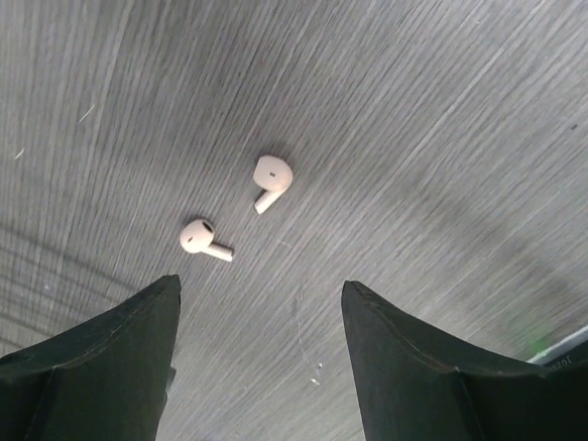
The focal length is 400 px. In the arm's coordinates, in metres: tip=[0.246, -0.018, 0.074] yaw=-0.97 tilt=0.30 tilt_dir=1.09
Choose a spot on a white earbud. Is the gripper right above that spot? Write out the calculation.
White earbud: pixel (272, 174)
Where the gripper would land: (279, 206)
Error right in the picture ≈ -0.002 m
Error up in the picture ≈ 0.022 m
Picture right, in the arm's axes = (cos(yaw), sin(yaw)) = (cos(-0.97), sin(-0.97)) = (0.565, -0.825)
Picture up, in the arm's axes = (-sin(yaw), cos(yaw)) = (0.825, 0.565)
Move = error right × picture right + error up × picture up = -0.002 × (0.565, -0.825) + 0.022 × (0.825, 0.565) = (0.017, 0.014) m
New position = tip + move = (0.246, -0.018) + (0.017, 0.014) = (0.263, -0.004) m
Length of the move = √(0.017² + 0.014²) = 0.022 m
Lined up (within 0.02 m)? 0.022 ≥ 0.02, so no
